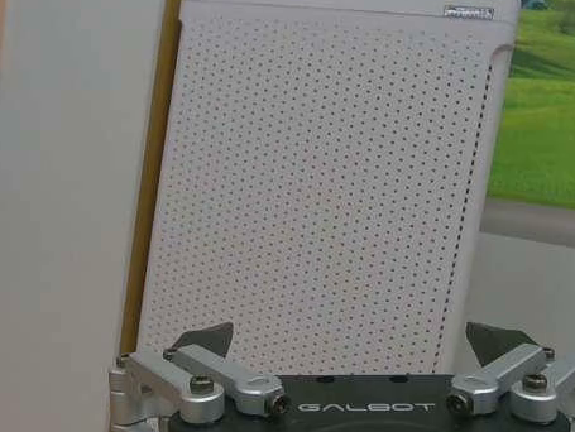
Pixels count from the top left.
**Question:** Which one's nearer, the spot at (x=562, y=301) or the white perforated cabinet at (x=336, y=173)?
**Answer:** The white perforated cabinet at (x=336, y=173) is in front.

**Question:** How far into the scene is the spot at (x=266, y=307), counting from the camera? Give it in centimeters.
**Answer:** Close to 82.9 cm.

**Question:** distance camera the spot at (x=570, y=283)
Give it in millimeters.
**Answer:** I'd estimate 1086 mm.

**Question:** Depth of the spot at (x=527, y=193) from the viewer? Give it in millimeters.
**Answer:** 1113 mm or so.

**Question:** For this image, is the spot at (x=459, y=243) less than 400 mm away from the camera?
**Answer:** no

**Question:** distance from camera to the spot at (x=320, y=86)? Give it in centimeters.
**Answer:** That's 78.4 cm.

